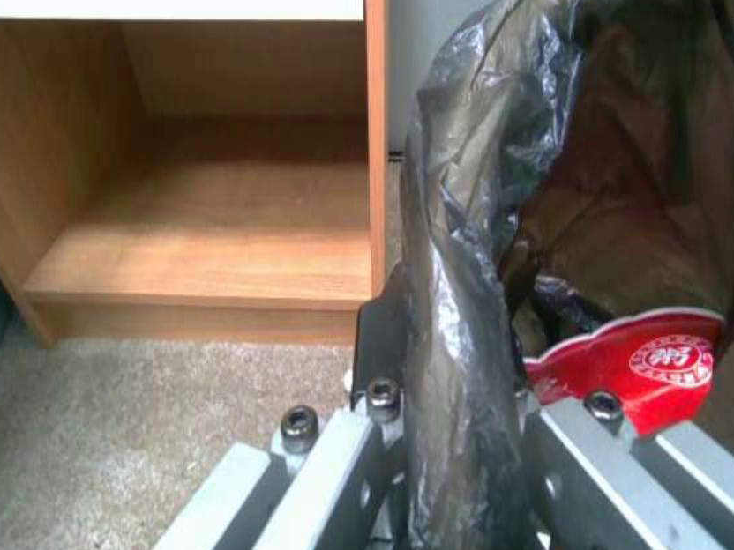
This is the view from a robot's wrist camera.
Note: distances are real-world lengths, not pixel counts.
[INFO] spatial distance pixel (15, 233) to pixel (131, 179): 14.4 centimeters
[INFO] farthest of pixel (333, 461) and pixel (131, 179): pixel (131, 179)
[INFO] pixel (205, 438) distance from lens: 43.9 centimeters
